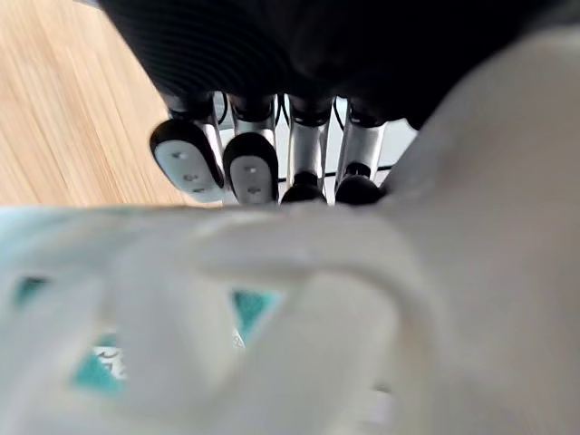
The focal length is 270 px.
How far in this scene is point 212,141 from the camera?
11.1 centimetres

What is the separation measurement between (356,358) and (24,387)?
0.249ft

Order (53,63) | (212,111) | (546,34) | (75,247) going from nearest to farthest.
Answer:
(546,34), (75,247), (212,111), (53,63)

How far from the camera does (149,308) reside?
2.44 inches

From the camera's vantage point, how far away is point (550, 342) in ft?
0.139

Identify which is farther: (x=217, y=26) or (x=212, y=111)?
(x=212, y=111)

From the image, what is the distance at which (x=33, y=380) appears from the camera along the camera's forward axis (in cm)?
6.1

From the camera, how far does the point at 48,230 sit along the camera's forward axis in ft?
0.219

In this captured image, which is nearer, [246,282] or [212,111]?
[246,282]

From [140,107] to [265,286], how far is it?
0.371 metres

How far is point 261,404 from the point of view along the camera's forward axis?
2.20 inches

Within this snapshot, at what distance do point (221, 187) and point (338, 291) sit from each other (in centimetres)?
8.5

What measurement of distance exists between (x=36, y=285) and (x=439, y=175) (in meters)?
0.094

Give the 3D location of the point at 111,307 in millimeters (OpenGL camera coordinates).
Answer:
(-39, -17, -58)

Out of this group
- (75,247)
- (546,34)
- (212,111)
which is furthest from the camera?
(212,111)

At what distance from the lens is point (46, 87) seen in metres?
0.254

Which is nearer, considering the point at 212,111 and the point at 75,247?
the point at 75,247

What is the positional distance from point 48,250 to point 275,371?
0.194 feet

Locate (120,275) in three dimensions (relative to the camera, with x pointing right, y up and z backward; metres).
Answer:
(-0.040, -0.011, -0.063)

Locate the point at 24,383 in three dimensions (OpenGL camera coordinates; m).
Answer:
(-0.062, -0.036, -0.062)

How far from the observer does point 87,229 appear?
0.069 metres

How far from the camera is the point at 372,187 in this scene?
76 mm

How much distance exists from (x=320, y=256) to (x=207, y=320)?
2.9 centimetres
